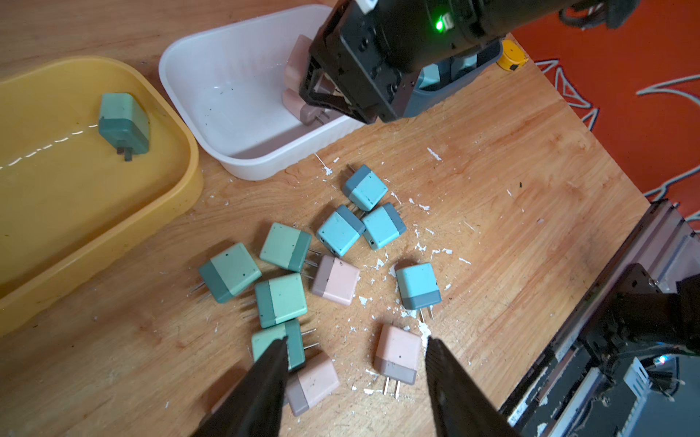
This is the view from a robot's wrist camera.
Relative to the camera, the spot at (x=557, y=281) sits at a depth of 0.370 m.
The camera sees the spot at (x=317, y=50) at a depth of 0.158 m.
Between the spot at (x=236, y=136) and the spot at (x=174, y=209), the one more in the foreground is the spot at (x=174, y=209).
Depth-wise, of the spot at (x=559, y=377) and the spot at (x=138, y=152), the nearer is the spot at (x=138, y=152).
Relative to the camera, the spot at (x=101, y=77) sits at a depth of 0.245 m.
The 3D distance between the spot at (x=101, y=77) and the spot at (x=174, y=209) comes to 0.146 m.
